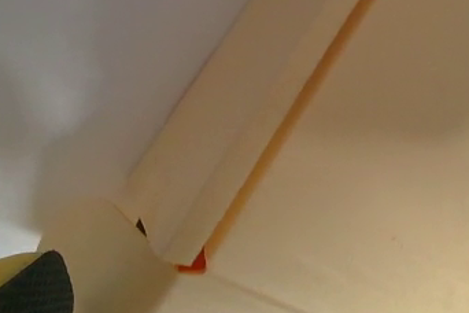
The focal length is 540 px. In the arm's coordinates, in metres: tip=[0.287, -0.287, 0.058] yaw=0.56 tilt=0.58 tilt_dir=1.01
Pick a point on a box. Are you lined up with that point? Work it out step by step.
Box: at (450, 92)
Where the gripper would land: (295, 258)
Gap right in the picture ≈ 0.037 m
Gap up in the picture ≈ 0.027 m
Picture right, in the arm's axes = (cos(yaw), sin(yaw)) = (cos(0.56), sin(0.56)) = (0.847, 0.531)
Picture up, in the arm's axes = (-sin(yaw), cos(yaw)) = (-0.531, 0.847)
Move = gap right * picture right + gap up * picture up = 0.037 * (0.847, 0.531) + 0.027 * (-0.531, 0.847) = (0.017, 0.043) m
New position = tip + move = (0.287, -0.287) + (0.017, 0.043) = (0.304, -0.244) m
Length of the move = sqrt(0.017^2 + 0.043^2) = 0.046 m
Lined up (within 0.02 m)? 0.046 >= 0.02, so no
